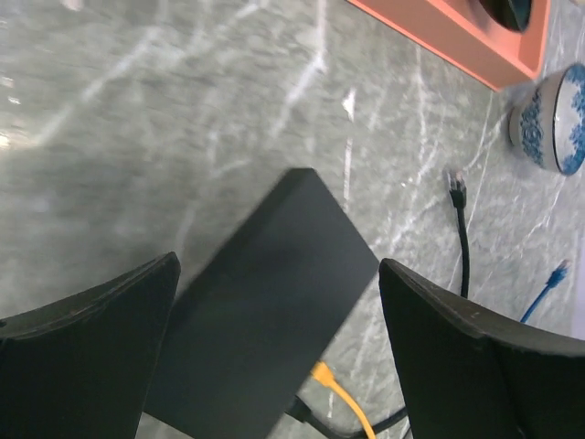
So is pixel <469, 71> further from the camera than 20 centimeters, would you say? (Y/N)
Y

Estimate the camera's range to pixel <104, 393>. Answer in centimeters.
The camera is 9 centimeters from pixel <104, 393>.

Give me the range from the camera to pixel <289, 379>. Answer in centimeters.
22 centimeters from the camera.

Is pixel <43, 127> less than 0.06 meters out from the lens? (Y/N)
N

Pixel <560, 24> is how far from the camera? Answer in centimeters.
The depth is 47 centimeters.

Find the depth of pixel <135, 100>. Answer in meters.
Approximately 0.18 meters.

